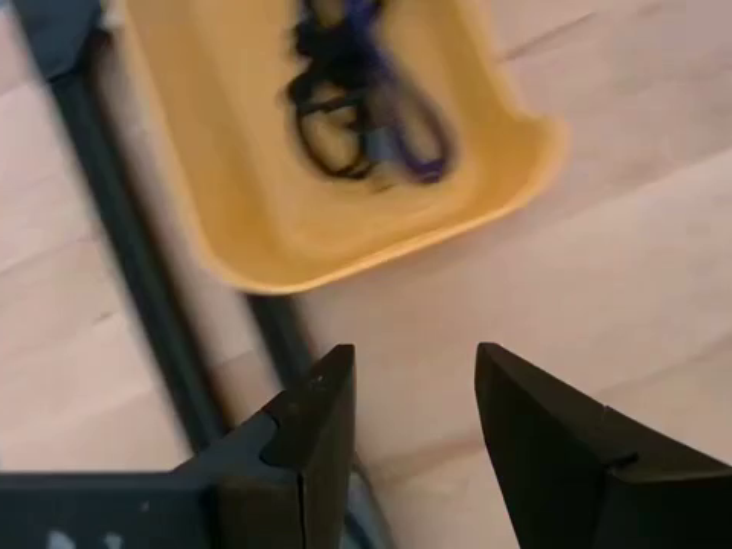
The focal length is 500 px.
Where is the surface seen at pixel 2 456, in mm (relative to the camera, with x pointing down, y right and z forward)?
(103, -206, 278)

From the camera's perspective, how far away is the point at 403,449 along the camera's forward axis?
259 mm

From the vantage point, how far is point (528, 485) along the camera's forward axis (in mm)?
77

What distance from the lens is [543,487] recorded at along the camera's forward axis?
0.237 ft

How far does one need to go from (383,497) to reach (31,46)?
299 millimetres

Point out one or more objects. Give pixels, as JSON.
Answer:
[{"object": "black cable", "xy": [327, 128]}, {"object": "blue-purple cable", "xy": [410, 134]}, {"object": "bin", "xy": [340, 260]}]

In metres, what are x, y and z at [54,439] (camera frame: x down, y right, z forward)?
(0.091, -0.171, 0.270)

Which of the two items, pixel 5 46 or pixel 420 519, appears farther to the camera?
pixel 5 46

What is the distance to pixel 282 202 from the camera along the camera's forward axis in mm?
265

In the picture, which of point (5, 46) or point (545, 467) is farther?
point (5, 46)

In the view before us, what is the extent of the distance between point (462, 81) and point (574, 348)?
5.90 inches

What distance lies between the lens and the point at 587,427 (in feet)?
0.21

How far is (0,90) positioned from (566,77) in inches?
12.45

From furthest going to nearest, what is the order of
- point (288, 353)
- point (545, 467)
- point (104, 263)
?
1. point (104, 263)
2. point (288, 353)
3. point (545, 467)

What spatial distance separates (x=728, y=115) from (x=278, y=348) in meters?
0.26

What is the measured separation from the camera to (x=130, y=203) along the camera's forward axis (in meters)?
0.26

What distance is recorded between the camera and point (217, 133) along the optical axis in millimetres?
250

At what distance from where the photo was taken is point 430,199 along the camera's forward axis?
26.1 cm
